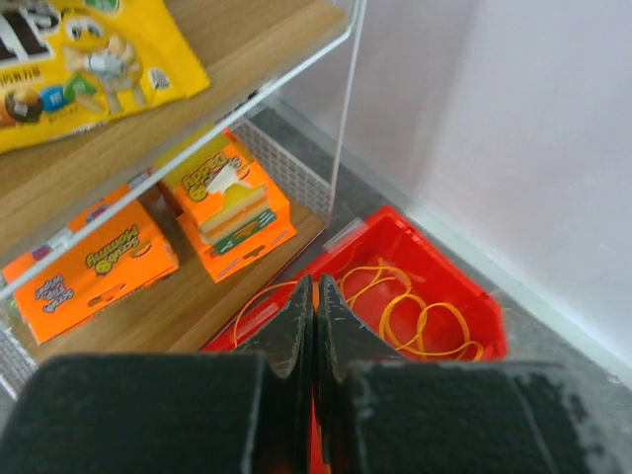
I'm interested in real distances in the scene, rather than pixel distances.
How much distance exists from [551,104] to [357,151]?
0.248m

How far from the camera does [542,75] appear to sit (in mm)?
293

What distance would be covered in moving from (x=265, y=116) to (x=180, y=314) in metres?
0.293

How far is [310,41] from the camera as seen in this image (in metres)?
0.217

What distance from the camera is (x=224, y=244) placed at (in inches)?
14.50

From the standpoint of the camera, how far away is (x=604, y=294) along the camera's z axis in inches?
15.12

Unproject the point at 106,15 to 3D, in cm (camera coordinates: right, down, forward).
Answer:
(-9.6, -9.8, 16.9)

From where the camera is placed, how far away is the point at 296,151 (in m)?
0.501

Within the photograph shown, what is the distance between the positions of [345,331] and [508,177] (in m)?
0.342

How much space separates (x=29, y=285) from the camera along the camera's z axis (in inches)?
10.64

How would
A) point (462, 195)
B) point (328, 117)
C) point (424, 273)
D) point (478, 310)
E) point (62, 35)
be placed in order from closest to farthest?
point (62, 35)
point (478, 310)
point (424, 273)
point (462, 195)
point (328, 117)

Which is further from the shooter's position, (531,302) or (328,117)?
(328,117)

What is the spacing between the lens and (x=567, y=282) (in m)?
0.408

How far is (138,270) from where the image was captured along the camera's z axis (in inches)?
11.20

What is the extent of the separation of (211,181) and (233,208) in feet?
0.100

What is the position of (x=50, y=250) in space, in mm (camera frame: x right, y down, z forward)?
(-115, 5, 163)

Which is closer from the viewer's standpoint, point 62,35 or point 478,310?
point 62,35
